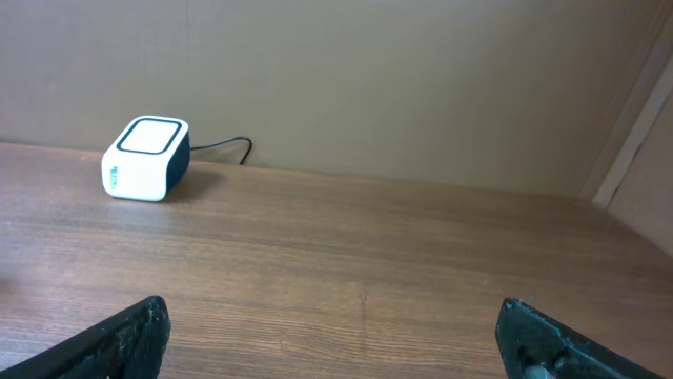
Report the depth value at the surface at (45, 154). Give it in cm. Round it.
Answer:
58 cm.
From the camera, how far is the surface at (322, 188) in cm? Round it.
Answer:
58 cm.
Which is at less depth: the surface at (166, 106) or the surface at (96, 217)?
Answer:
The surface at (96, 217).
